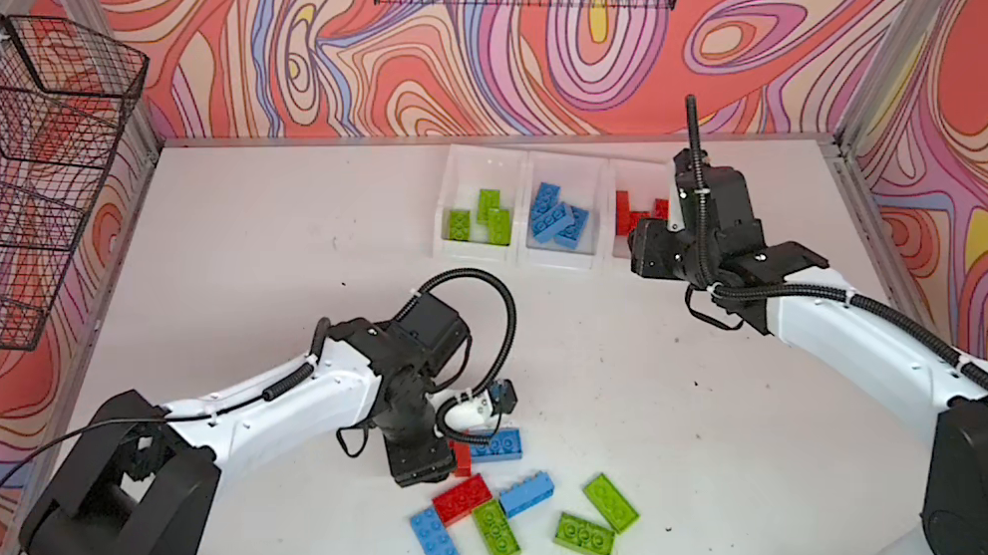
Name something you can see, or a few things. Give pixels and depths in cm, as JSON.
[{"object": "green lego", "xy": [493, 214], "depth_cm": 111.8}, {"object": "green lego", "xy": [498, 222], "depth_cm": 111.2}]
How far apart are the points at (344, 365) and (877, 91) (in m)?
1.027
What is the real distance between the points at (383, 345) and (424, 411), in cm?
12.7
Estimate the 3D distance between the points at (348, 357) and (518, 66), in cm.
69.5
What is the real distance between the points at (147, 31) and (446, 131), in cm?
49.6
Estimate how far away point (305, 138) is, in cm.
127.0
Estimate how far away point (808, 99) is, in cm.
124.2
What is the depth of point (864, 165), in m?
1.269
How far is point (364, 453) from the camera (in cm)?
70.5
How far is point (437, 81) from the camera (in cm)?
120.0
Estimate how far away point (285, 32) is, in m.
1.125
